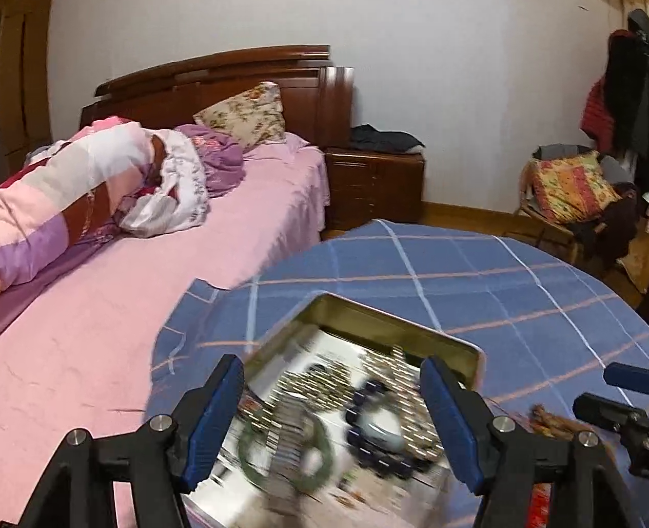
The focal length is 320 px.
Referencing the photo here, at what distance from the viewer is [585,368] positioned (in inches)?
9.27

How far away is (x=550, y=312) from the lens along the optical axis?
31.4 cm

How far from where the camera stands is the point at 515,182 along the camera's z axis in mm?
1887

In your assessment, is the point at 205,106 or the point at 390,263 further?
the point at 205,106

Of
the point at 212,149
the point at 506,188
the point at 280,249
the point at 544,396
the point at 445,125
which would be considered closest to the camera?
the point at 544,396

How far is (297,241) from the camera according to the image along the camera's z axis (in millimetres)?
1022

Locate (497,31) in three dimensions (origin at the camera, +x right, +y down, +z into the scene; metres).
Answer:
(1.078, -1.496, 1.369)

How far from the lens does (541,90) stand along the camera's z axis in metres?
1.507

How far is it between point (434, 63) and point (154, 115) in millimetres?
1781

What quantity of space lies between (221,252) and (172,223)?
0.212 m

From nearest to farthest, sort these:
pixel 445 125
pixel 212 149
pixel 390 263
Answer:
1. pixel 390 263
2. pixel 212 149
3. pixel 445 125

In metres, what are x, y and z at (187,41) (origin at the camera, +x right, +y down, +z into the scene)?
(-0.921, -1.500, 1.589)

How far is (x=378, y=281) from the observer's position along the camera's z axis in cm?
35.7

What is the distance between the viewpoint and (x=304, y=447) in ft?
0.558

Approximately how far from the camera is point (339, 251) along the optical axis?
401 mm

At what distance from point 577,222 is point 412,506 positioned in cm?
140.9

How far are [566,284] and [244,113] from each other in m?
1.584

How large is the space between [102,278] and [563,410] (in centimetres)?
83.0

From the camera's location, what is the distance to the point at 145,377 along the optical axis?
39.1 centimetres

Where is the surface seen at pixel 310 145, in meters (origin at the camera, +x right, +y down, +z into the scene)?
(-0.081, -0.662, 1.677)

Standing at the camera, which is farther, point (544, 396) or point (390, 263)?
point (390, 263)

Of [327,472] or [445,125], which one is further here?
[445,125]

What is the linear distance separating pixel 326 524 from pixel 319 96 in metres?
1.798
